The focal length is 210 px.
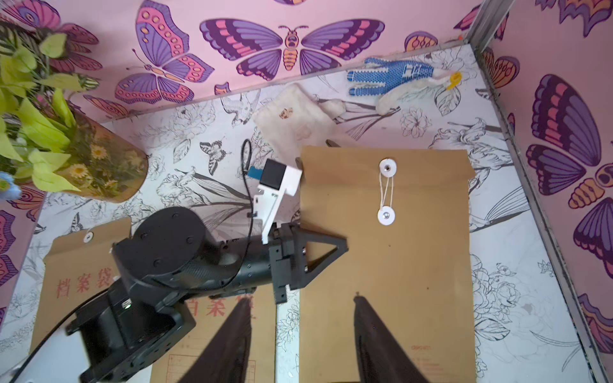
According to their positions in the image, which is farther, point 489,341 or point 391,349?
point 489,341

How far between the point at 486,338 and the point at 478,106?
36.8 centimetres

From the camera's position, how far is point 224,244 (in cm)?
24.4

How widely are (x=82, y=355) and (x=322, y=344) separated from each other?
516mm

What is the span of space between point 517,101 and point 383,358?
0.546 meters

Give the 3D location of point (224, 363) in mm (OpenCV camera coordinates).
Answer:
(-23, 50, 65)

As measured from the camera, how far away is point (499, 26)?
426 mm

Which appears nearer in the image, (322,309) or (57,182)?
(322,309)

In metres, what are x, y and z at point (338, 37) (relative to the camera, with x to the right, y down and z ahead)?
(0.080, -0.303, 0.465)

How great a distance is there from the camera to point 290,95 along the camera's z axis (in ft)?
1.654

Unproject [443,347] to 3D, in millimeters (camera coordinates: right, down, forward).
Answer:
(188, 198, 285)

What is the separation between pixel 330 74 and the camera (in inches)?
20.04

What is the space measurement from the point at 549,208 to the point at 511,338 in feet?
0.669

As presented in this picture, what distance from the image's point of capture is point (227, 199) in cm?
47.2

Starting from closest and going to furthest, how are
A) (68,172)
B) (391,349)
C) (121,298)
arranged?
1. (391,349)
2. (121,298)
3. (68,172)

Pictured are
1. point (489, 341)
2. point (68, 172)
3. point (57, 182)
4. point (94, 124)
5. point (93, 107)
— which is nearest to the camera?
point (489, 341)

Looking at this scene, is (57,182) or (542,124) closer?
(57,182)

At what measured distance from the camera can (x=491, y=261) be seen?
0.336 m

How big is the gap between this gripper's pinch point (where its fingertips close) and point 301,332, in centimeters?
22.6

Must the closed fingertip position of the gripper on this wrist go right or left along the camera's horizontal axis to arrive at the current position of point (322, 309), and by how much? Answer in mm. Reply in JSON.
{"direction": "right", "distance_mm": 28}

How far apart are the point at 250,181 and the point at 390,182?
297 mm

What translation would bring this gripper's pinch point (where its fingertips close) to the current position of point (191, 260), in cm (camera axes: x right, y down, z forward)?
(-10.0, 1.0, 9.9)

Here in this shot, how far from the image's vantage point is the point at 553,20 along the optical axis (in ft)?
1.066

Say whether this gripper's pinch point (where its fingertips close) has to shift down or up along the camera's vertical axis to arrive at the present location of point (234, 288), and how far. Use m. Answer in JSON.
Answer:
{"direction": "down", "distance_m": 0.054}

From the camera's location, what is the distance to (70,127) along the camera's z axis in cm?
40.5

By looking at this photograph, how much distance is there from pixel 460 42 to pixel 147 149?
793mm

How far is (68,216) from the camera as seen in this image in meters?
0.558
